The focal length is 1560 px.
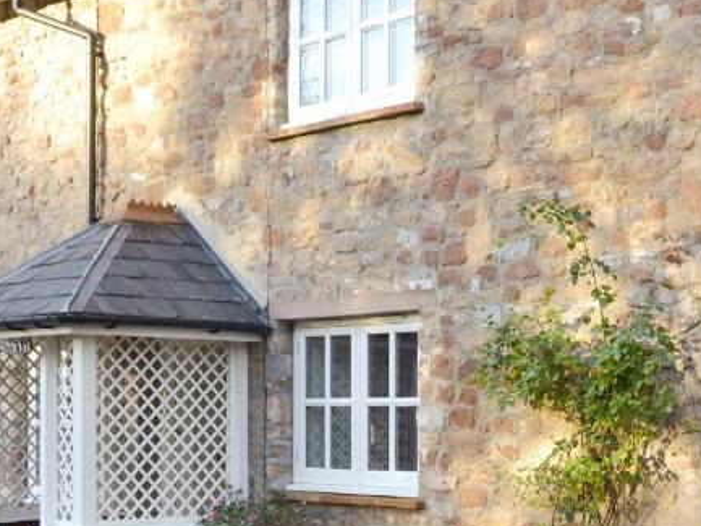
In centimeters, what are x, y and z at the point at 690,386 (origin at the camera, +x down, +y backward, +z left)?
(70, -883, -195)

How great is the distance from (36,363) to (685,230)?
669cm

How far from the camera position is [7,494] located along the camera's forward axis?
13.3 m

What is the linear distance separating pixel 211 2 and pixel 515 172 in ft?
12.2

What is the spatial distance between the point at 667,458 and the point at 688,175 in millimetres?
1646

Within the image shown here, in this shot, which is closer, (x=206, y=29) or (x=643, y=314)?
(x=643, y=314)

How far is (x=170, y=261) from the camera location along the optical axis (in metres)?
12.1

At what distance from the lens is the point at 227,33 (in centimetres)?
1246

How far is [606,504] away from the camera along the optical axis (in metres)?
9.10

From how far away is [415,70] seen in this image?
35.7 feet

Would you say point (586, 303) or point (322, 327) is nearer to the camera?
point (586, 303)

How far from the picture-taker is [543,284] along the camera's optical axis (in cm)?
973

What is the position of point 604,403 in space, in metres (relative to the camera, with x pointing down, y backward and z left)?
(0.81, -8.94, -1.47)

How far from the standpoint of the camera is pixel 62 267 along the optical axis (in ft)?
39.7

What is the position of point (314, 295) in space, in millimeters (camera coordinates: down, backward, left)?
(238, -11462, 255)

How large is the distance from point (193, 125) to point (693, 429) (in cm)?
550

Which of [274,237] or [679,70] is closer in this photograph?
[679,70]

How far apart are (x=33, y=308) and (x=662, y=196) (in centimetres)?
475

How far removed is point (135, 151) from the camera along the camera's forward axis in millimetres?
13329

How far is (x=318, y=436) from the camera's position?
11.7 m

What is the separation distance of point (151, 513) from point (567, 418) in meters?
3.63
